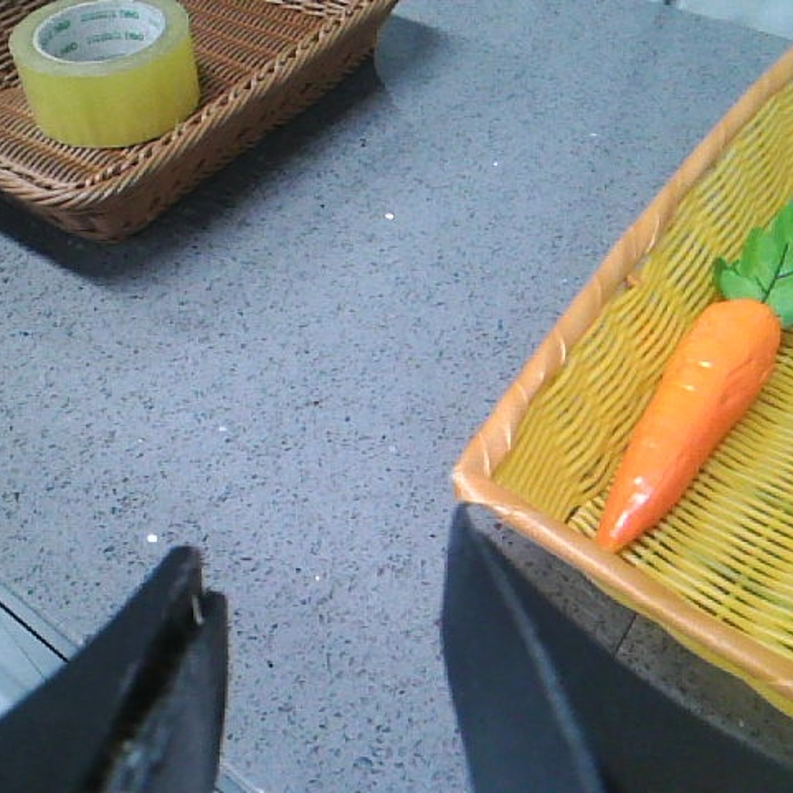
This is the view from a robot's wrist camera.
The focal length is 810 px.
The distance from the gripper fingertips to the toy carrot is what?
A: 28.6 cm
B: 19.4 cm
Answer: A: 28.6 cm
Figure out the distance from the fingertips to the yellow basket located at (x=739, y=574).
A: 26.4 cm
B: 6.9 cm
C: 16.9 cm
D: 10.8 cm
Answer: A: 26.4 cm
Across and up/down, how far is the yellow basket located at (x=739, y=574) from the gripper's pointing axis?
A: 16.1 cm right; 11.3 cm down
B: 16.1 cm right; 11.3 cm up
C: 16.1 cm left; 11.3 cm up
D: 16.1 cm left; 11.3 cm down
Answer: A: 16.1 cm right; 11.3 cm down
